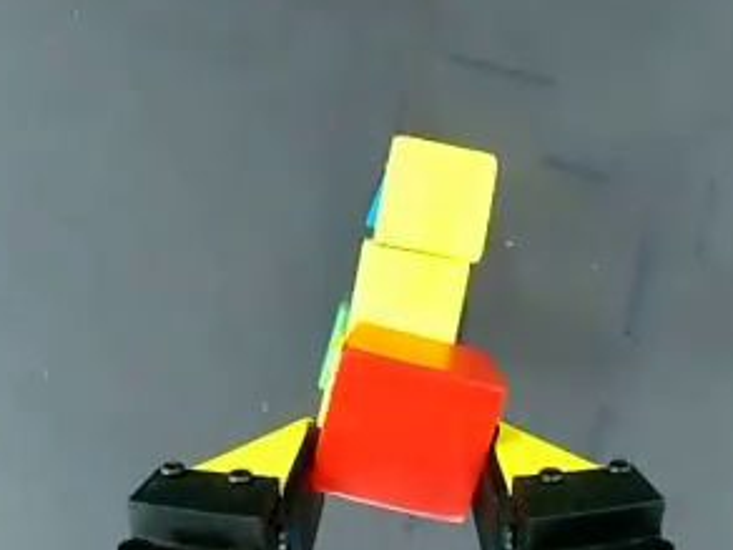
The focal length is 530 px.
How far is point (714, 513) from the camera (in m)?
0.24
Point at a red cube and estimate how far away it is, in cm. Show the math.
Position in the image: (407, 423)
Endpoints: (326, 404), (490, 442)
Size in pixels = √((490 − 326)² + (442 − 404)²) = 168 px
True size ≈ 3.0 cm
Depth = focal length × true size / size in pixels = 530 × 3.0 / 168 = 9.5 cm
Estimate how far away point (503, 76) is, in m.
0.23
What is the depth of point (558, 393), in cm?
23.7
